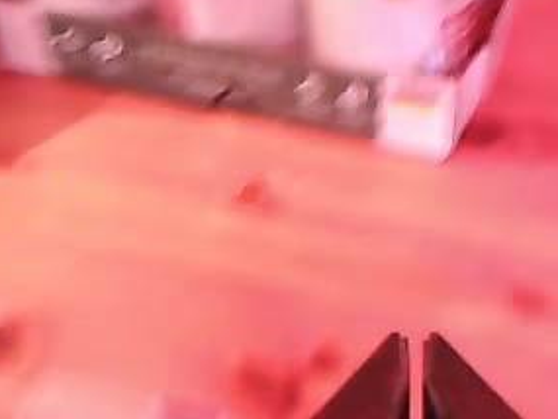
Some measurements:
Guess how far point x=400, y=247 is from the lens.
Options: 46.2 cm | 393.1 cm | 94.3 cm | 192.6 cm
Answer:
46.2 cm
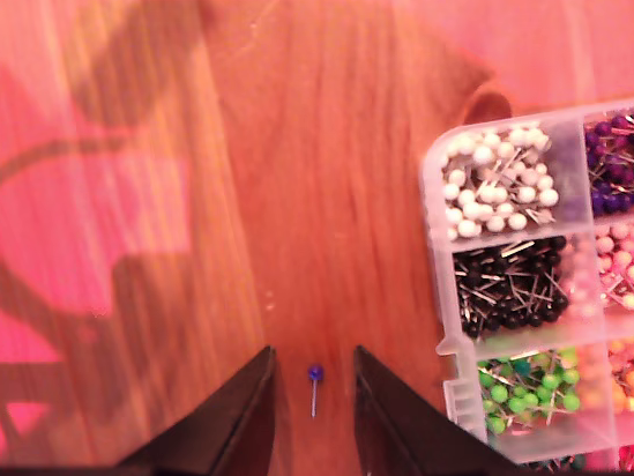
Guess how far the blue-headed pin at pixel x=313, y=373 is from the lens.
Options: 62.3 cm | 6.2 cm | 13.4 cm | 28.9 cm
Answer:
13.4 cm
